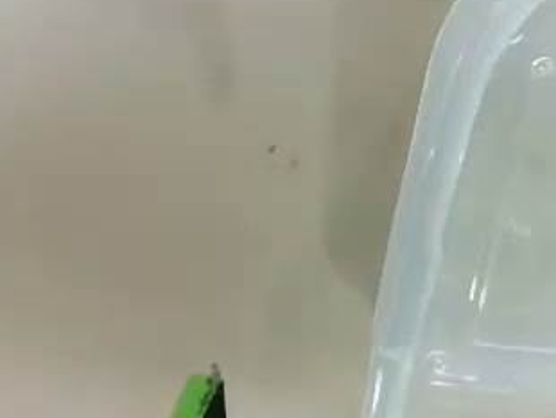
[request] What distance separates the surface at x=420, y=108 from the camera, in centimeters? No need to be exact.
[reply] 20 centimeters
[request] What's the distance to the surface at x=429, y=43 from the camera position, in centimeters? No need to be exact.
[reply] 19 centimeters
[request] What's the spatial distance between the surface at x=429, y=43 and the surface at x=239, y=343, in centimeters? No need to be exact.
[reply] 13 centimeters
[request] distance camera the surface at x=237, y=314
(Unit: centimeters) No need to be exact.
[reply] 24 centimeters
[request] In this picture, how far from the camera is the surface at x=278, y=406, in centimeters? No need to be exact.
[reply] 26 centimeters
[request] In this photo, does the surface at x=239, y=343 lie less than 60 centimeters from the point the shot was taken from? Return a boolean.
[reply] true
